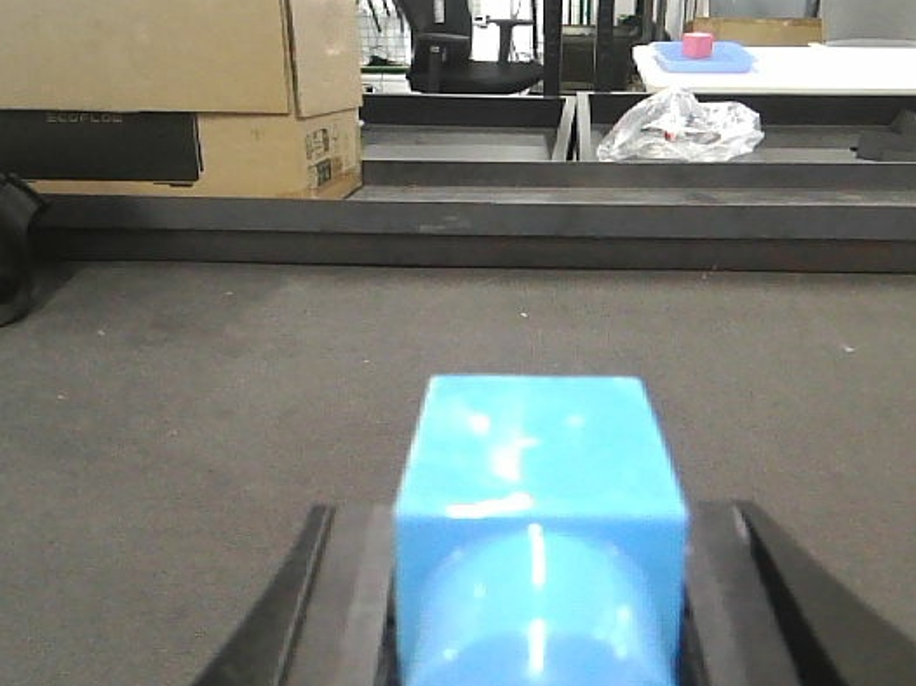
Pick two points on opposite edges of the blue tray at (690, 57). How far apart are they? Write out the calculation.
Actual size ≈ 23.0 cm
Edges: (655, 57), (753, 57)
Size in the image = 753 - 655 = 98 px
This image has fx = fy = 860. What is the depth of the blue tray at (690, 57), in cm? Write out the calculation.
Distance from the camera = focal length · actual size / size in the image = 860 · 23.0 / 98 = 201.8 cm
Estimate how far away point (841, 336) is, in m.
0.801
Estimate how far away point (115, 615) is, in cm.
49.7
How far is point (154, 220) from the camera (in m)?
0.938
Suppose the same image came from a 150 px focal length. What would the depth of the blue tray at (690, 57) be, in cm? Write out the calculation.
Distance from the camera = focal length · actual size / size in the image = 150 · 23.0 / 98 = 35.2 cm
